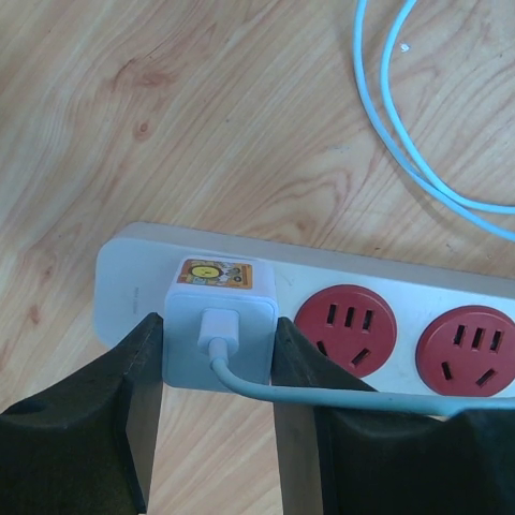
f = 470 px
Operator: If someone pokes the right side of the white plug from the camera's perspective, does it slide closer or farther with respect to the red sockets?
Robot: farther
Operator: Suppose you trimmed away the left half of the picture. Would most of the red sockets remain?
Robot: yes
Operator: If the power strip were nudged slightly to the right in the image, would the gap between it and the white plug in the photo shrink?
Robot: yes
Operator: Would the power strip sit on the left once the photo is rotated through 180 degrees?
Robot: no
